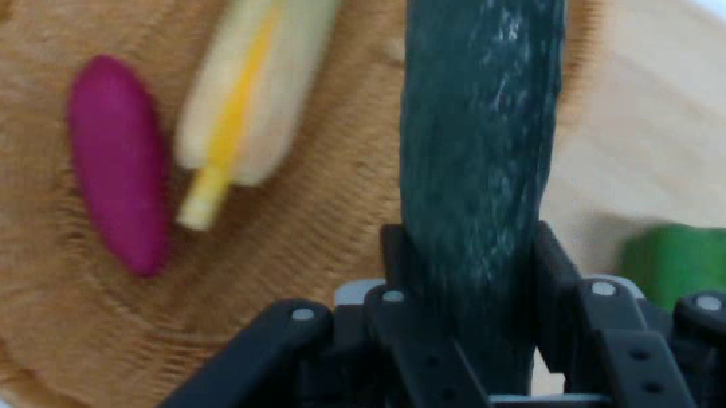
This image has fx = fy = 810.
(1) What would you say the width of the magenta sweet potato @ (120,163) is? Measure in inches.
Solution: Roughly 1.8 inches.
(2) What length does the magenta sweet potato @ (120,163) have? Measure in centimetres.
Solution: Roughly 11.1 centimetres.
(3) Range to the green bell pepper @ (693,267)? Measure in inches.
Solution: Roughly 13.5 inches.
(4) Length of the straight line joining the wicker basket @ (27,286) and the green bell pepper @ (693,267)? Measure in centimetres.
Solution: Roughly 31.4 centimetres.
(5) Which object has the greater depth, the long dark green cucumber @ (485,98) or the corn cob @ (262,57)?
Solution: The corn cob.
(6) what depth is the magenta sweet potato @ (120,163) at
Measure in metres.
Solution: Roughly 0.395 metres.
